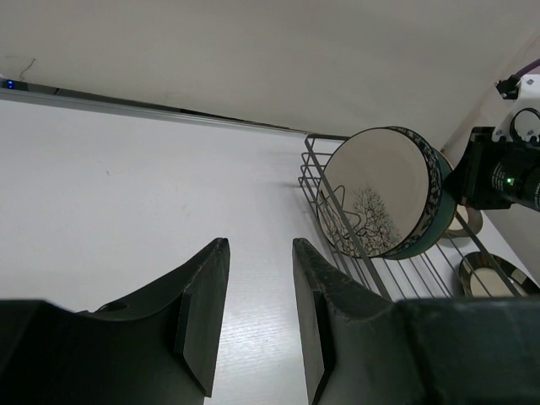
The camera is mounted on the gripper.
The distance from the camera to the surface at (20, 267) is 385 mm.
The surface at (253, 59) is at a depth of 645 mm.
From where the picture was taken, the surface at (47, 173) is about 480 mm away.
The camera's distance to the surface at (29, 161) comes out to 484 mm.
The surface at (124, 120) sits 609 mm from the camera.
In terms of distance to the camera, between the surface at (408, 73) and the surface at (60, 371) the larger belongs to the surface at (408, 73).
